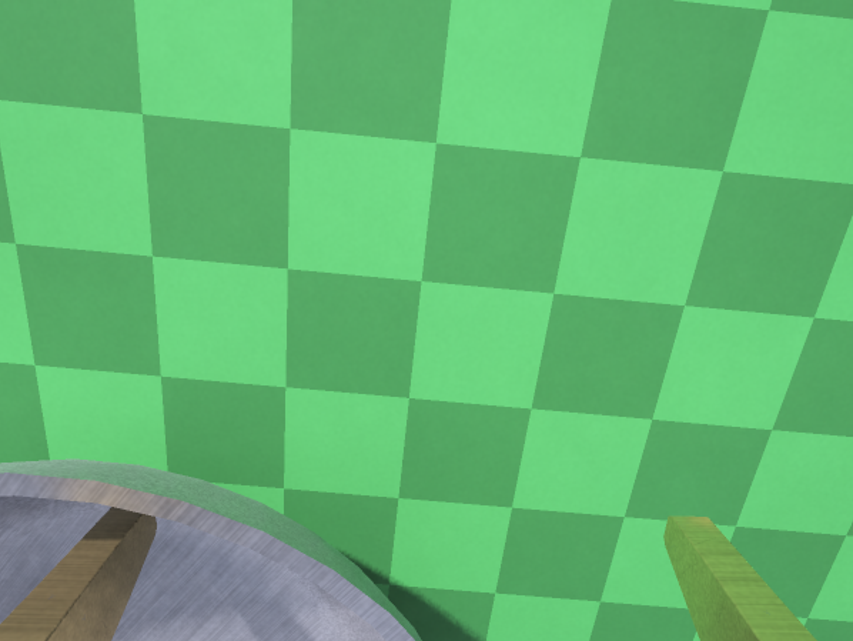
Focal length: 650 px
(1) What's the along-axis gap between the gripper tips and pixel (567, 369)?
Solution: 1.3 cm
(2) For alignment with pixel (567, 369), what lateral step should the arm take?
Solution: right 2.3 cm
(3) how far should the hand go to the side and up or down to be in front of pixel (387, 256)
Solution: left 0.3 cm and up 3.5 cm
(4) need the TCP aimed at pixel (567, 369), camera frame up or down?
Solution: up
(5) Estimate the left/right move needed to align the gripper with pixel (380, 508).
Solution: left 0.5 cm
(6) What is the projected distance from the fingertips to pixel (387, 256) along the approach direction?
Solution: 1.3 cm
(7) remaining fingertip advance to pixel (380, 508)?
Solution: 1.3 cm
